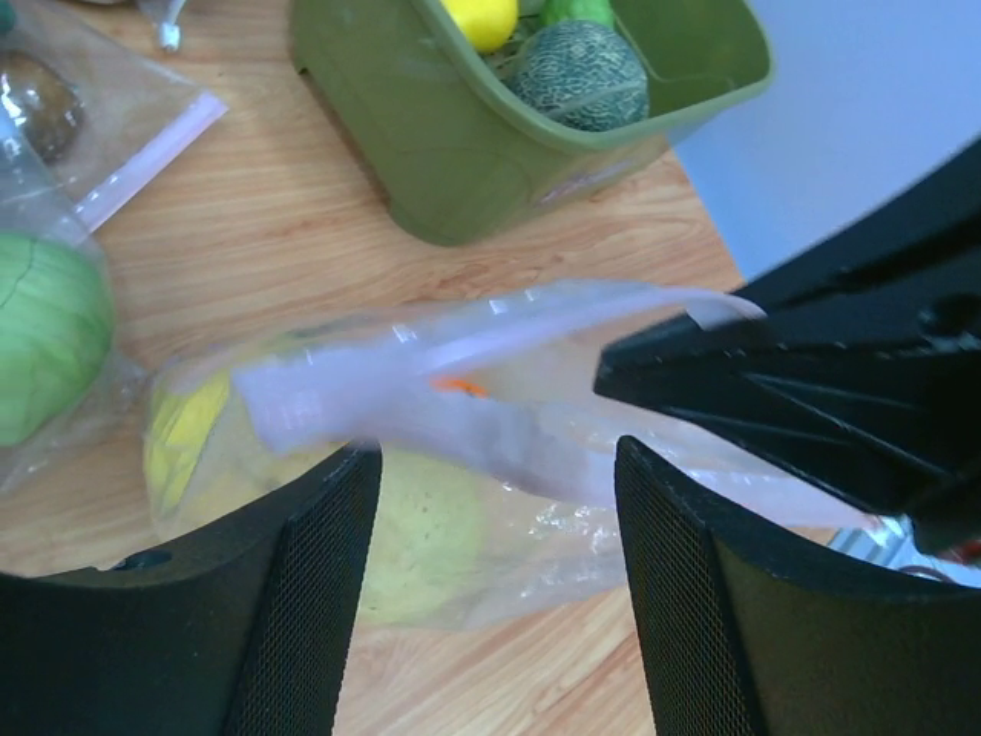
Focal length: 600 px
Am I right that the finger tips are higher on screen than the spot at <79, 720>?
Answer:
yes
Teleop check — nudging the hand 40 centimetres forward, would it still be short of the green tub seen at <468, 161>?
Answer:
no
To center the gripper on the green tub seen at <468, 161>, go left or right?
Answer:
left
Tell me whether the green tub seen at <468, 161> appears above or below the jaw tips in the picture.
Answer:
above
